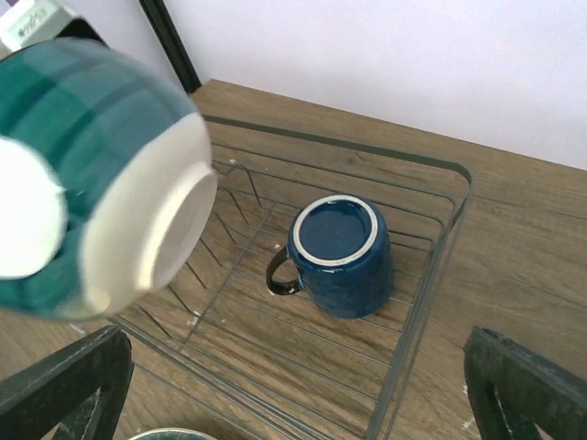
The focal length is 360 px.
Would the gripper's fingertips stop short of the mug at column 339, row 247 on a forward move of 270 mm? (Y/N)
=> N
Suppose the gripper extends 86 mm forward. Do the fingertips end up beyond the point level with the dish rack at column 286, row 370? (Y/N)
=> N
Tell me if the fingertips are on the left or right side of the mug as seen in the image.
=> left
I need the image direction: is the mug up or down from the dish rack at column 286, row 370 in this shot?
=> up
